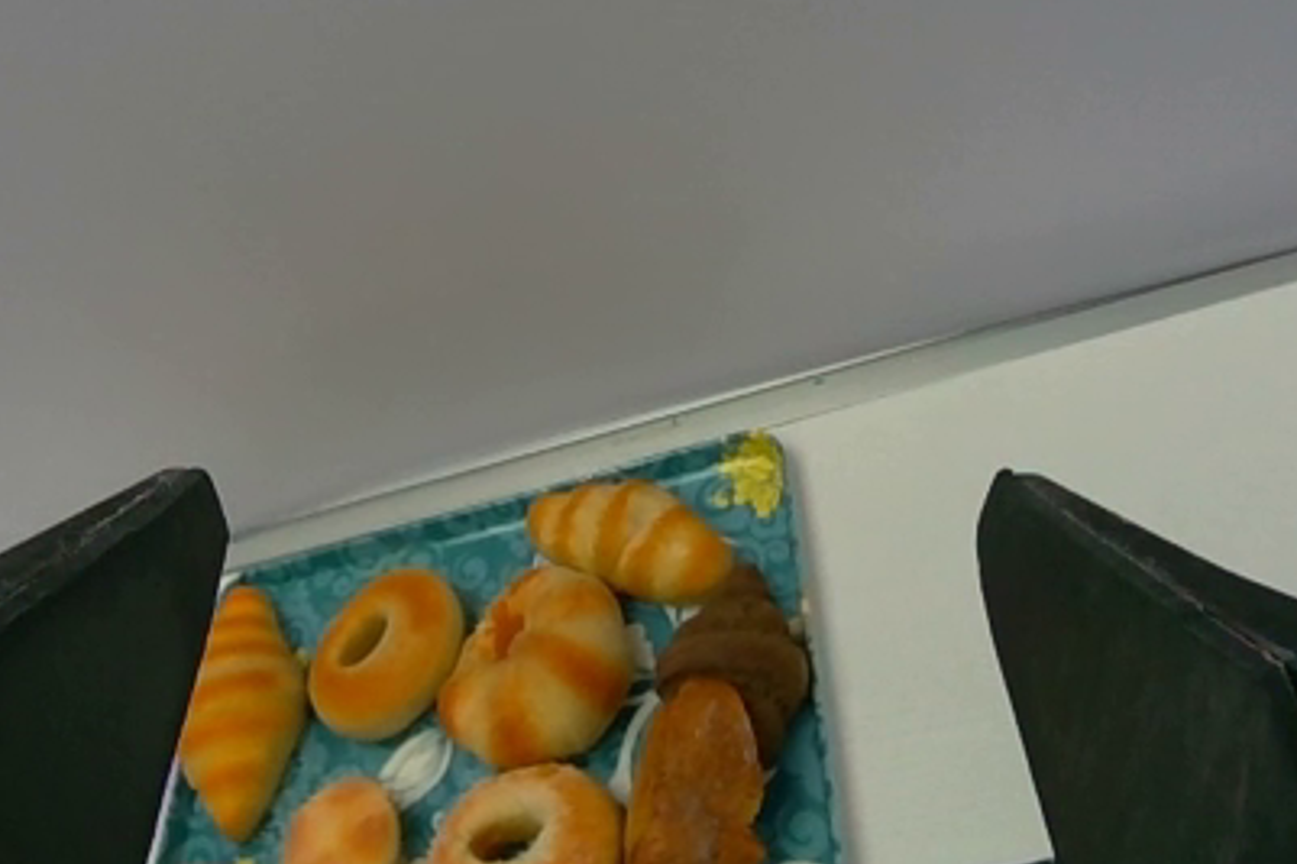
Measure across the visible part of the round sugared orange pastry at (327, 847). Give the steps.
Actual size ~ 6.0 cm
Opposite edges: (283, 847), (399, 847)
Size in pixels = 399 - 283 = 116 px
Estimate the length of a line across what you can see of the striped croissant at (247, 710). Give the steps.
Actual size ~ 12.6 cm
Opposite edges: (218, 828), (272, 611)
Size in pixels = sqrt((272 - 218)**2 + (828 - 611)**2) = 224 px
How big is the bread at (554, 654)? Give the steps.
Actual size ~ 10.2 cm
Opposite edges: (486, 758), (601, 586)
Size in pixels = sqrt((601 - 486)**2 + (758 - 586)**2) = 207 px
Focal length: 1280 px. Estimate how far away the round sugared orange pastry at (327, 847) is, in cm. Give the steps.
Depth = focal length * actual size / size in pixels = 1280 * 6.0 / 116 = 66.2 cm
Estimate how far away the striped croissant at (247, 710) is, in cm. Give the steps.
Depth = focal length * actual size / size in pixels = 1280 * 12.6 / 224 = 72.0 cm
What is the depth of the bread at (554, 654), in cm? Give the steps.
Depth = focal length * actual size / size in pixels = 1280 * 10.2 / 207 = 63.1 cm
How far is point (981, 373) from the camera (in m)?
0.689
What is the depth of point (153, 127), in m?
0.624
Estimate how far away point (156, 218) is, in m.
0.664
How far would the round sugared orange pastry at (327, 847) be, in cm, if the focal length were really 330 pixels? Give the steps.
Depth = focal length * actual size / size in pixels = 330 * 6.0 / 116 = 17.1 cm
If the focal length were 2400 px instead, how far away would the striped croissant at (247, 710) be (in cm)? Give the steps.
Depth = focal length * actual size / size in pixels = 2400 * 12.6 / 224 = 135.0 cm
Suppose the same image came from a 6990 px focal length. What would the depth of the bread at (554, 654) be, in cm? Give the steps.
Depth = focal length * actual size / size in pixels = 6990 * 10.2 / 207 = 344.4 cm
